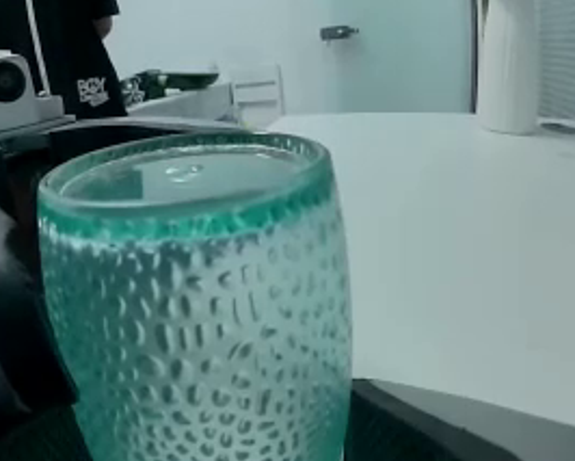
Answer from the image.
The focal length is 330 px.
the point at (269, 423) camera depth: 0.06 m
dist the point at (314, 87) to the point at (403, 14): 0.72 m
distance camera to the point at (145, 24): 2.11 m
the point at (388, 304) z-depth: 0.19 m
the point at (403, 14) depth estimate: 1.72 m
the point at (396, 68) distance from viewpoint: 1.89 m
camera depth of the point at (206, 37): 2.07 m
